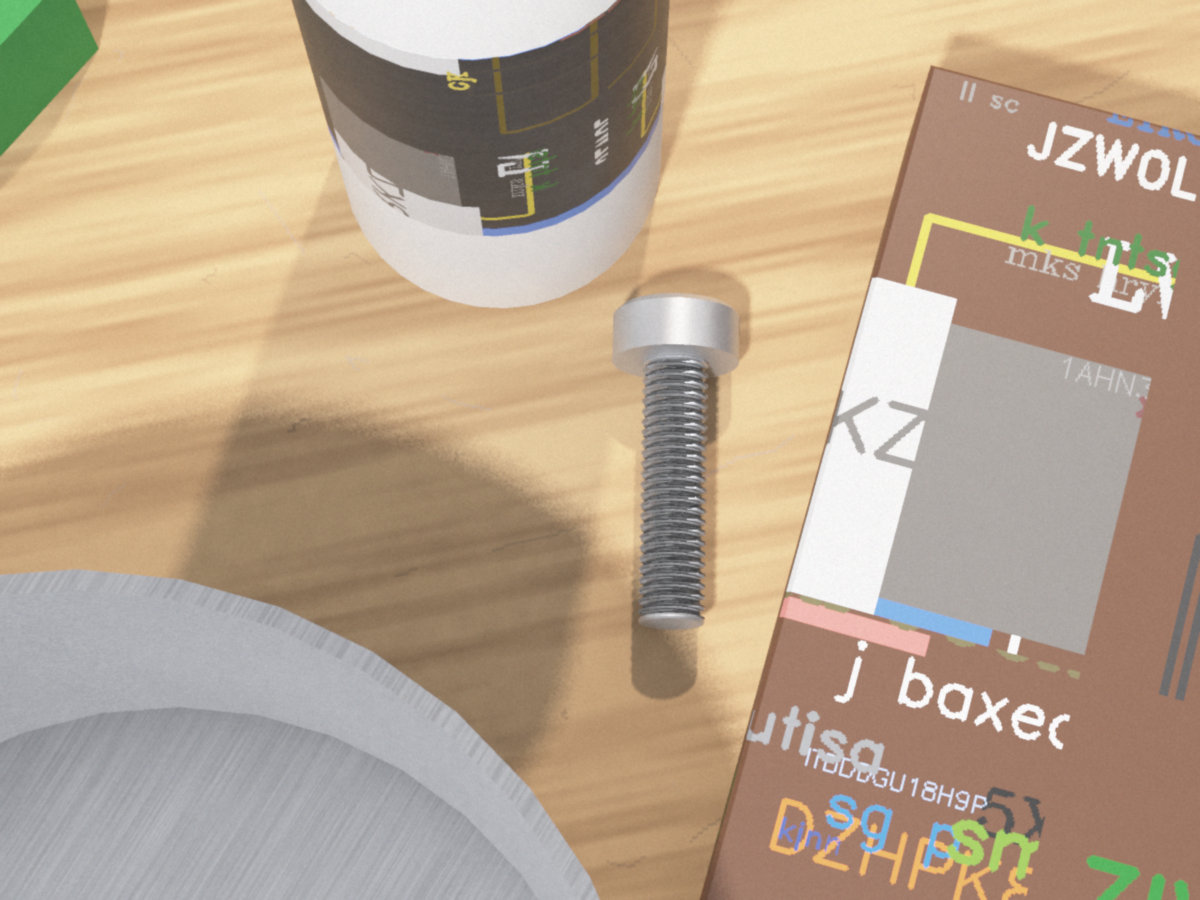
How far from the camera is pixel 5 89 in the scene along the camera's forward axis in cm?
46.4

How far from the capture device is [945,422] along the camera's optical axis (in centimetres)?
42.7

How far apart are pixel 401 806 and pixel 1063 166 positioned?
160mm

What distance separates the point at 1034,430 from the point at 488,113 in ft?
0.36

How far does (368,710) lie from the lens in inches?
15.58

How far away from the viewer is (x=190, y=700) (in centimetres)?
44.2

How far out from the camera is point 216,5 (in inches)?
19.23

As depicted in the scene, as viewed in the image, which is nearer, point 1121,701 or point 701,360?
point 1121,701

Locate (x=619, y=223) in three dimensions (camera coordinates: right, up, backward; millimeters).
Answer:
(3, 41, -457)

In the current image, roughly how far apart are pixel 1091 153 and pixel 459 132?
118mm

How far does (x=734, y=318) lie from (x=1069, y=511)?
2.80 inches

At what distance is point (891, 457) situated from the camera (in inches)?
16.77

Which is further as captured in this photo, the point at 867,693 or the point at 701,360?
the point at 701,360

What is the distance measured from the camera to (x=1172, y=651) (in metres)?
0.42

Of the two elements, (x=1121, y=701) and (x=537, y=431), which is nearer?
(x=1121, y=701)

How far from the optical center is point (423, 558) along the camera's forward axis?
46.1 centimetres

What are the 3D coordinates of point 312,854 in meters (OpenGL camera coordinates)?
(-0.050, -0.070, -0.443)

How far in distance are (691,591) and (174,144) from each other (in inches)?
5.19

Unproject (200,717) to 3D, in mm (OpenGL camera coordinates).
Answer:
(-70, -47, -450)

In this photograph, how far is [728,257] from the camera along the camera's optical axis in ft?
1.56

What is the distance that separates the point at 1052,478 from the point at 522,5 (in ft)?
0.44
